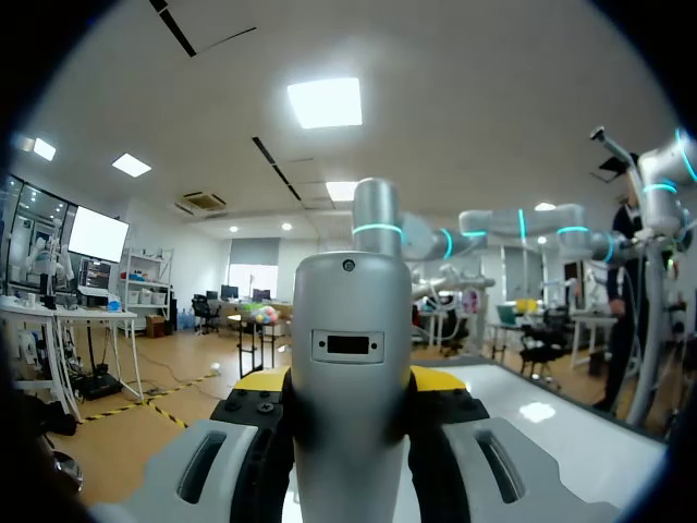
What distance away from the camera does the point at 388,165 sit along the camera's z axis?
2700 mm

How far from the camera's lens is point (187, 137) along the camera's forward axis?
180.5cm

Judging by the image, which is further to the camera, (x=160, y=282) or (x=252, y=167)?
(x=160, y=282)

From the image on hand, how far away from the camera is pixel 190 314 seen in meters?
4.211

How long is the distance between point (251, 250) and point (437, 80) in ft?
17.923

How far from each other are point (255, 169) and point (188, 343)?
3.049 meters

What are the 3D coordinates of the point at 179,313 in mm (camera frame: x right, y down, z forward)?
(-3866, 962, 3971)

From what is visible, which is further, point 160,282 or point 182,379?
point 160,282

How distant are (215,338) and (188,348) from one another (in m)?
1.001

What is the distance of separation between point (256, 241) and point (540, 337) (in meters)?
6.009

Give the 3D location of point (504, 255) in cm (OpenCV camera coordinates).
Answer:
(365.3, -34.6, 474.4)

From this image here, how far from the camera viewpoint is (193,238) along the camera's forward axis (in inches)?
176.45

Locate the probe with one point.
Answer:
[351, 328]

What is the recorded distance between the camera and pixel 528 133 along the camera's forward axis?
1.593 m

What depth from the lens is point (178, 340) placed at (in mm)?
3105

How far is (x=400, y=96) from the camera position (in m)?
1.569

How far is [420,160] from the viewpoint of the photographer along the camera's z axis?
2.531 metres

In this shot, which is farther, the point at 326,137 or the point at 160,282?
the point at 160,282
